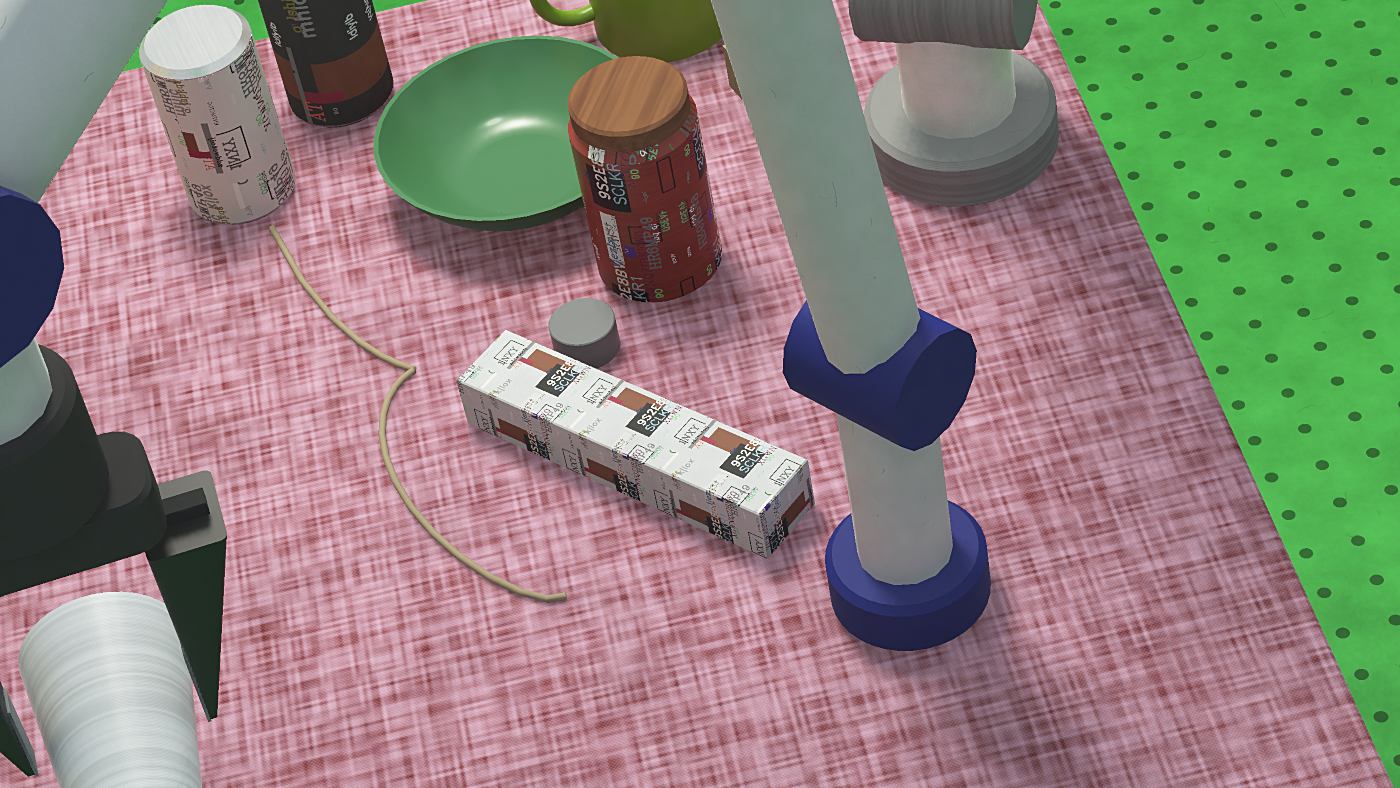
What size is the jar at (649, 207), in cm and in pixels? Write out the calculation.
Real size ≈ 14.1 cm
Edges: (619, 58), (668, 300)
Size in pixels = √((668 - 619)² + (300 - 58)²) = 247 px
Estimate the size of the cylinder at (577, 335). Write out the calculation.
Real size ≈ 3.6 cm
Edges: (552, 341), (616, 327)
Size in pixels = √((616 - 552)² + (341 - 327)²) = 66 px
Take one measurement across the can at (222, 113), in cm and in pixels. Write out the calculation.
Real size ≈ 6.5 cm
Edges: (165, 132), (271, 97)
Size in pixels = √((271 - 165)² + (132 - 97)²) = 112 px
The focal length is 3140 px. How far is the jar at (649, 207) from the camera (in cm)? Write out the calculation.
Depth = focal length · real size / size in pixels = 3140 · 14.1 / 247 = 179.2 cm
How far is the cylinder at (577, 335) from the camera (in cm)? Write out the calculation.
Depth = focal length · real size / size in pixels = 3140 · 3.6 / 66 = 171.3 cm
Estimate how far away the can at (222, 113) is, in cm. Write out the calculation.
Depth = focal length · real size / size in pixels = 3140 · 6.5 / 112 = 182.2 cm
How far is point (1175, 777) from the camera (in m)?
1.508
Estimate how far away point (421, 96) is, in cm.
189.1
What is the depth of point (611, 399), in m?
1.687
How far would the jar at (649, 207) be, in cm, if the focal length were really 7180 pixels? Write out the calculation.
Depth = focal length · real size / size in pixels = 7180 · 14.1 / 247 = 409.9 cm
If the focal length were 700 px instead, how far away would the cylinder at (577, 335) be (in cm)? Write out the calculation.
Depth = focal length · real size / size in pixels = 700 · 3.6 / 66 = 38.2 cm
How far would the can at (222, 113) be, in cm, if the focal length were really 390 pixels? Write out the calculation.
Depth = focal length · real size / size in pixels = 390 · 6.5 / 112 = 22.6 cm
